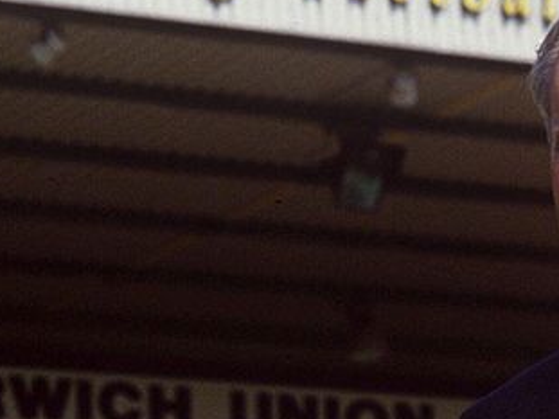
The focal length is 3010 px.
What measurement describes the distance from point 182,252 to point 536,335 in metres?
3.86

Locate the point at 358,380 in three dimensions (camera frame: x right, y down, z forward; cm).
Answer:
(60, 130, 2300)

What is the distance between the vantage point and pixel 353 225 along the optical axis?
19297 millimetres

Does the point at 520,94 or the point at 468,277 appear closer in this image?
the point at 520,94

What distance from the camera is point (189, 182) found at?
58.8ft

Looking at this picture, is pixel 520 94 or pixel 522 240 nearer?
pixel 520 94

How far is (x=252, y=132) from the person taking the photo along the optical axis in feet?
55.4

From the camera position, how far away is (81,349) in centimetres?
2196

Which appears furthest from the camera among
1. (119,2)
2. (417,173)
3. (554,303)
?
(554,303)

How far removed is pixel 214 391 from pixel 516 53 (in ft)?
25.8

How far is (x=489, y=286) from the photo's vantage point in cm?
2097

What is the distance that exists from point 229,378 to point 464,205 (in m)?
4.30

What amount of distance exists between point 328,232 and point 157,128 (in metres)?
2.73

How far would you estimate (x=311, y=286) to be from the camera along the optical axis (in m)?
20.7

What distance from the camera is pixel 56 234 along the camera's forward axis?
19.1 m

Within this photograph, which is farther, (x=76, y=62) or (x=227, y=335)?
(x=227, y=335)

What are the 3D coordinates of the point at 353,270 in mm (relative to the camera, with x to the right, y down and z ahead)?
(498, 413, 20382)

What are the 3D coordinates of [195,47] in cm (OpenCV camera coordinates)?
(-42, -81, 1523)

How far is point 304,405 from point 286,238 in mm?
3567

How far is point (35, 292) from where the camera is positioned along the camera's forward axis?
20.4 m

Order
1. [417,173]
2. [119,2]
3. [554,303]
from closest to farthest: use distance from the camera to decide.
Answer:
[119,2], [417,173], [554,303]

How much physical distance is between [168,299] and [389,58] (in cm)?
598

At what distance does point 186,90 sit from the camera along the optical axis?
16174mm
